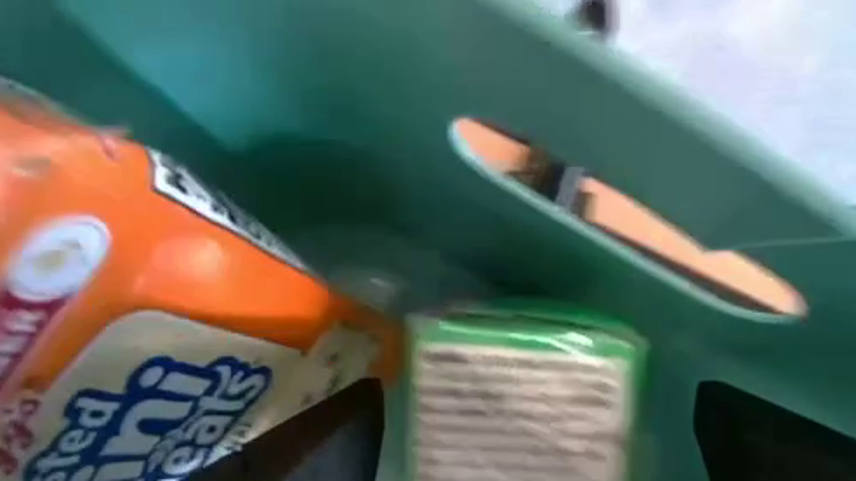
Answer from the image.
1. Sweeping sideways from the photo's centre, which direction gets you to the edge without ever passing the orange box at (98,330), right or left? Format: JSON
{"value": "right"}
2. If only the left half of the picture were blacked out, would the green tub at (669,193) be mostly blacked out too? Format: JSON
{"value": "no"}
